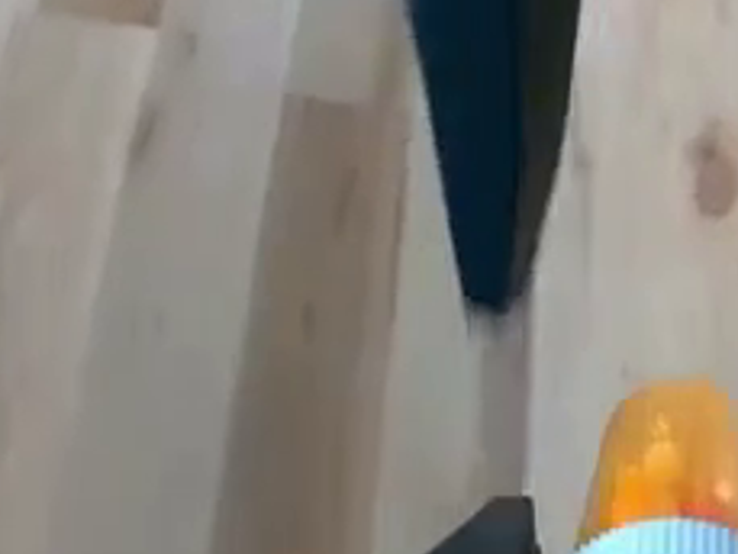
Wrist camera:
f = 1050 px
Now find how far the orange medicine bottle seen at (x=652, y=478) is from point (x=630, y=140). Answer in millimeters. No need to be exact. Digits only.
296

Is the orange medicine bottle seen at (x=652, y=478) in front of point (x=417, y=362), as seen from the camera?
Yes

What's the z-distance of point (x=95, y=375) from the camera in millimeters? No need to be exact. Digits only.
321

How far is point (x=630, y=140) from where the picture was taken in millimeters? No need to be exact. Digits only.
377

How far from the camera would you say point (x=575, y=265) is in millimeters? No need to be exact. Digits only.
349

